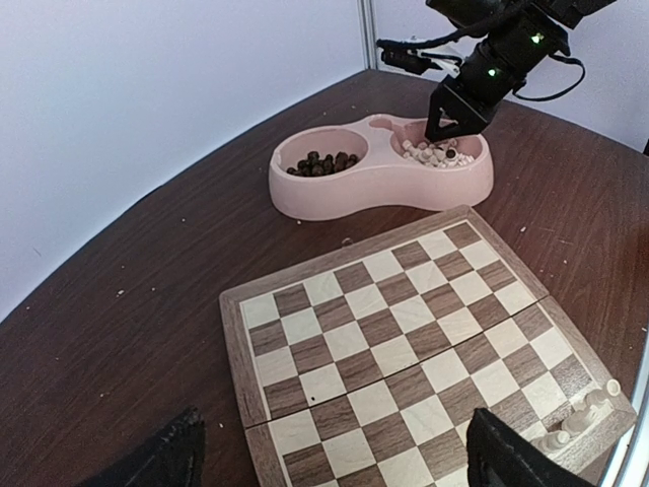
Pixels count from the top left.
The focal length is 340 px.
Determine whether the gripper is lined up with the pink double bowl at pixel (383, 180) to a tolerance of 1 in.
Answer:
no
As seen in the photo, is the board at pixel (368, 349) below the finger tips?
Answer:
no
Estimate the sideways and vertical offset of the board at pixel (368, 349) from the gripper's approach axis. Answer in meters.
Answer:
right 0.025 m / down 0.093 m
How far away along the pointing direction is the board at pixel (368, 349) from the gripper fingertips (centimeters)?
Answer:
14.9 cm
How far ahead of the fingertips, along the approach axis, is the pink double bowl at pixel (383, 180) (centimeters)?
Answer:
33.5 cm
